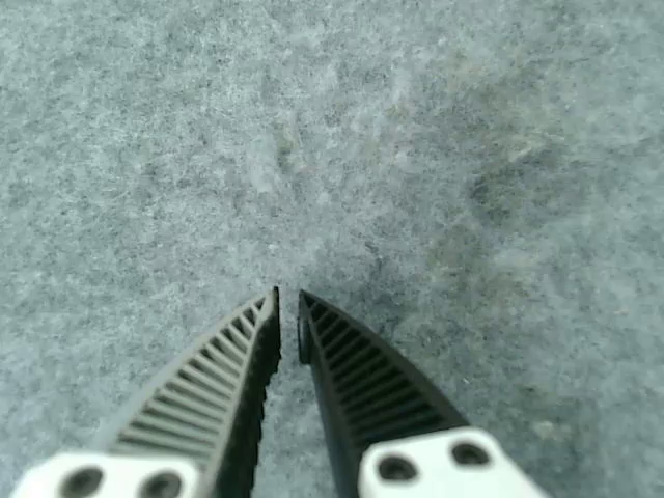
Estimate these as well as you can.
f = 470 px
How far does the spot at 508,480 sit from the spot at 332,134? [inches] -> 4.6
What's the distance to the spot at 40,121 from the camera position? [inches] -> 6.2
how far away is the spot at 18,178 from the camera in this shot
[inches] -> 6.0
